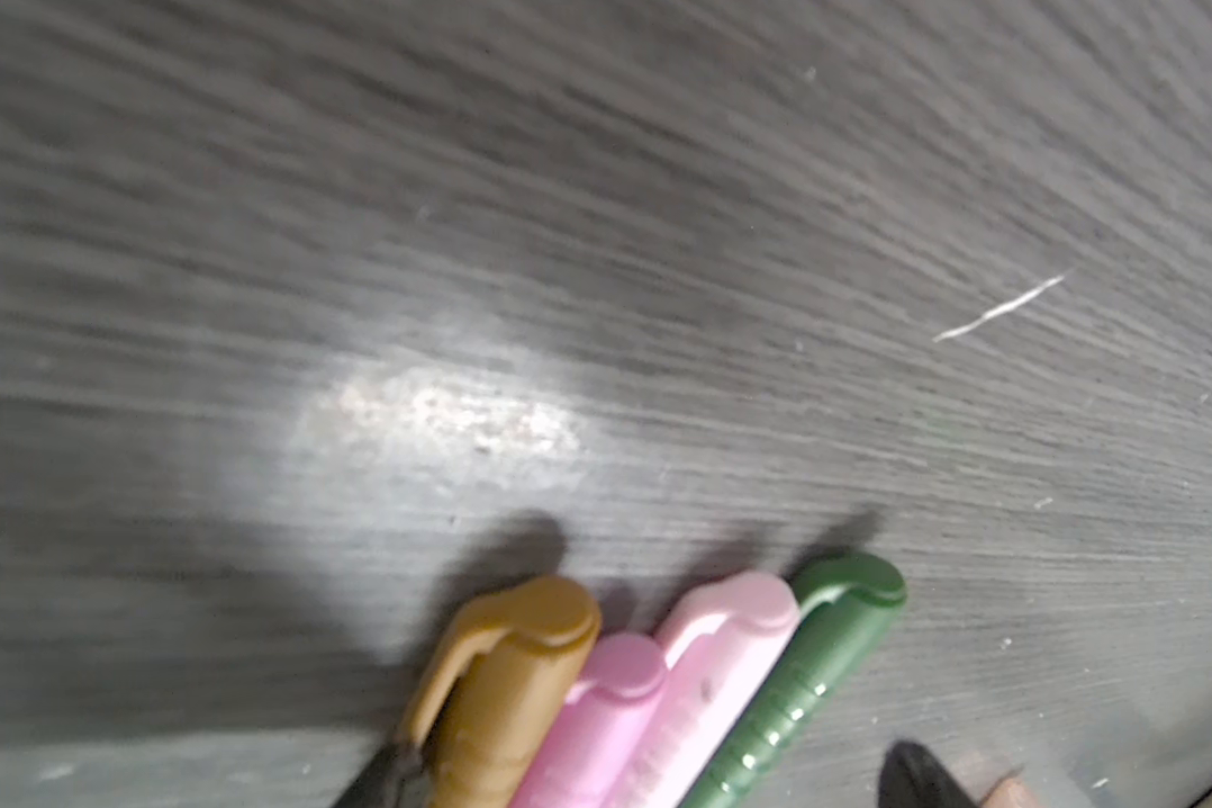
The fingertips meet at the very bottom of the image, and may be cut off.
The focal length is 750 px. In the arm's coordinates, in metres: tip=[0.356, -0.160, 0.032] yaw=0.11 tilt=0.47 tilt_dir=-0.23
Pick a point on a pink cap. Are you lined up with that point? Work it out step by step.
Pink cap: at (613, 698)
Where the gripper would land: (603, 720)
Gap right in the picture ≈ 0.002 m
Gap up in the picture ≈ 0.003 m
Picture right, in the arm's axes = (cos(yaw), sin(yaw)) = (cos(0.11), sin(0.11)) = (0.994, 0.110)
Picture up, in the arm's axes = (-sin(yaw), cos(yaw)) = (-0.110, 0.994)
Move = gap right × picture right + gap up × picture up = 0.002 × (0.994, 0.110) + 0.003 × (-0.110, 0.994) = (0.002, 0.003) m
New position = tip + move = (0.356, -0.160) + (0.002, 0.003) = (0.358, -0.157) m
Length of the move = √(0.002² + 0.003²) = 0.004 m
Lined up (within 0.02 m)? 0.004 < 0.02, so yes
